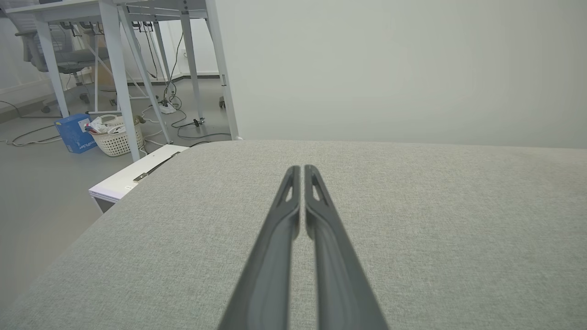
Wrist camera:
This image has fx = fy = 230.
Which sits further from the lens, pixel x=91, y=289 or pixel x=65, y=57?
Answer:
Pixel x=65, y=57.
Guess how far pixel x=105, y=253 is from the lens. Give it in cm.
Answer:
26.2 centimetres.
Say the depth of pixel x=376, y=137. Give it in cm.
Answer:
70.2 centimetres.
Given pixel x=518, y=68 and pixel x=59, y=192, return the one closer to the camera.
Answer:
Pixel x=518, y=68.
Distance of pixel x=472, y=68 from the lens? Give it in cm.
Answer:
55.1 centimetres.
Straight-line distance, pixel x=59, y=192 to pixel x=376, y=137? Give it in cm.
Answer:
149.3 centimetres.
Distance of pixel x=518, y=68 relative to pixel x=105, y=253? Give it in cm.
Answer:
89.9 centimetres.
